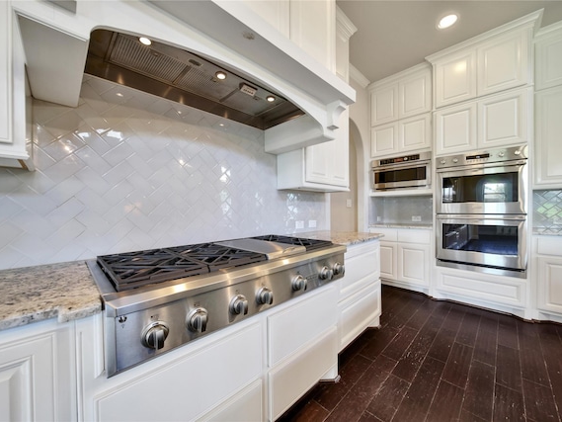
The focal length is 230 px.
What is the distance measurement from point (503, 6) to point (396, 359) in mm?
3302

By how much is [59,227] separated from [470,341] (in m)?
3.01

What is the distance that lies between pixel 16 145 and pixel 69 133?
47 centimetres

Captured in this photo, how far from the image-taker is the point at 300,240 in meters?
1.58

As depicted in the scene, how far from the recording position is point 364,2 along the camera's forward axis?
2.07 meters

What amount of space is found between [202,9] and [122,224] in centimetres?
105

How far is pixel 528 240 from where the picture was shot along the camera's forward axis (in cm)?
239

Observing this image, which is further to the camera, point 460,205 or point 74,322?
point 460,205

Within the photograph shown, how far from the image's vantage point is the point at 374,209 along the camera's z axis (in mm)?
3721

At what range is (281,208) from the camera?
2.07m

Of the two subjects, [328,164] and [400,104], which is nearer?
[328,164]

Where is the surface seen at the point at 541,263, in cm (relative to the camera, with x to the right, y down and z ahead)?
(257, 52, 236)

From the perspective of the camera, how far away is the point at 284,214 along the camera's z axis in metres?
2.11

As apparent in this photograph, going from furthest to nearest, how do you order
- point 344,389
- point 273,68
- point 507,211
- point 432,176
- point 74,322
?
point 432,176 > point 507,211 > point 344,389 > point 273,68 > point 74,322

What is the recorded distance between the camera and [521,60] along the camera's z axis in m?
2.43

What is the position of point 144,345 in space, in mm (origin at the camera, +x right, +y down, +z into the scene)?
(-417, 408, 685)

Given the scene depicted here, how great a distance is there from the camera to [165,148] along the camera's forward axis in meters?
1.36

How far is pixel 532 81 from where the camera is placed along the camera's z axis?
2392mm

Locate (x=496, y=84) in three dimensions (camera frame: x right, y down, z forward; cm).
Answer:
(232, -137, 256)

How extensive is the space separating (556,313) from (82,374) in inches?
144

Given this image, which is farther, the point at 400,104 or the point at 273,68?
the point at 400,104

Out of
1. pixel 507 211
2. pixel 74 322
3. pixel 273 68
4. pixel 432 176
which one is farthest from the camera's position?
pixel 432 176

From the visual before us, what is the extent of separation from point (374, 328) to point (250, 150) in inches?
79.7
